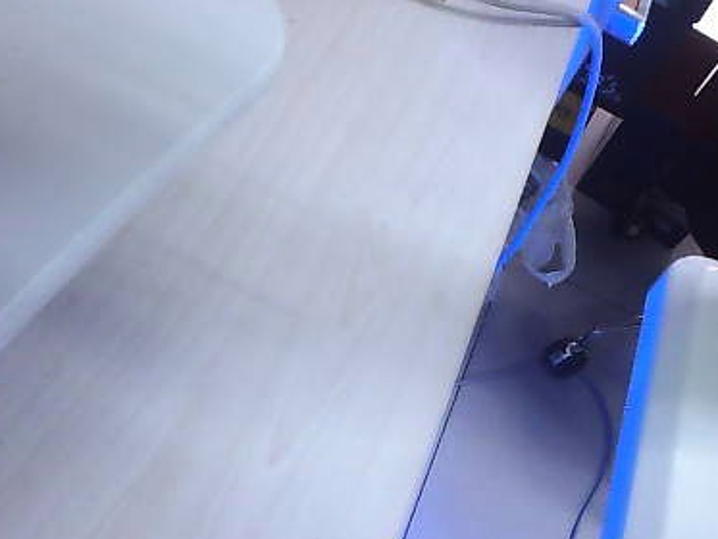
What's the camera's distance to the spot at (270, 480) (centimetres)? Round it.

32 centimetres

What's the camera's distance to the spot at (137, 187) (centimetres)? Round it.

31 centimetres

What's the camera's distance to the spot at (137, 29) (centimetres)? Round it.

36 centimetres

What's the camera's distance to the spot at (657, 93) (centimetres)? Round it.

148 centimetres

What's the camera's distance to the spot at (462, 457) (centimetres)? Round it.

124 centimetres

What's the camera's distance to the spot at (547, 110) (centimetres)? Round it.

51 centimetres

